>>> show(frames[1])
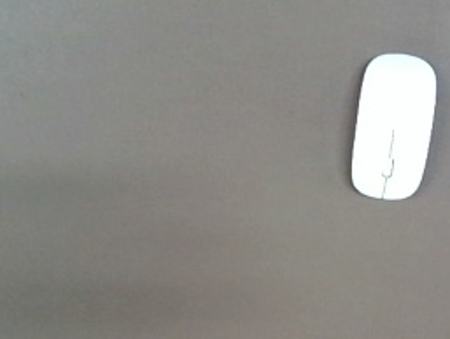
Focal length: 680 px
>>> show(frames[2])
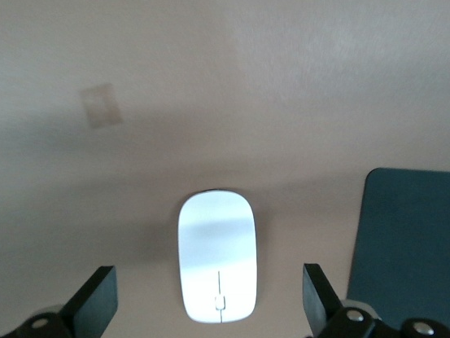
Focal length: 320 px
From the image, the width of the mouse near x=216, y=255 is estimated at 2.3 in.
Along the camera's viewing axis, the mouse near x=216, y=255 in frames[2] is 9.4 in out.
